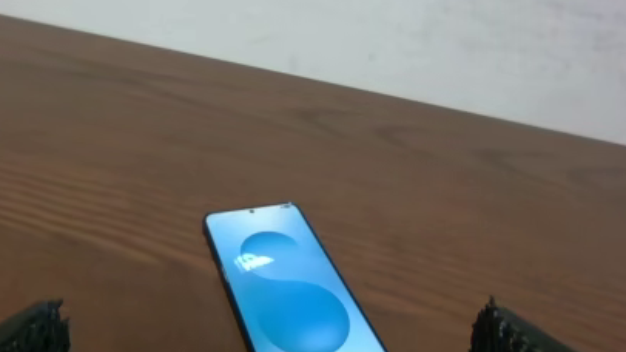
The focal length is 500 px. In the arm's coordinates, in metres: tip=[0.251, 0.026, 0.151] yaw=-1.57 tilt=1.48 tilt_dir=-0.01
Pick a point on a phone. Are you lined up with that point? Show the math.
Phone: at (298, 311)
Where the gripper would land if lowered straight down: below the picture
Offset right in the picture ≈ 0.040 m
Offset up in the picture ≈ 0.143 m
Picture right, in the arm's axes = (cos(yaw), sin(yaw)) = (cos(-1.57), sin(-1.57)) = (0.001, -1.000)
Picture up, in the arm's axes = (-sin(yaw), cos(yaw)) = (1.000, 0.001)
Move = offset right × picture right + offset up × picture up = 0.040 × (0.001, -1.000) + 0.143 × (1.000, 0.001) = (0.143, -0.040) m
Goal = tip + move = (0.251, 0.026) + (0.143, -0.040) = (0.394, -0.014) m
Distance to move = √(0.143² + (-0.040)²) = 0.148 m
Lined up (within 0.02 m)? 0.148 ≥ 0.02, so no
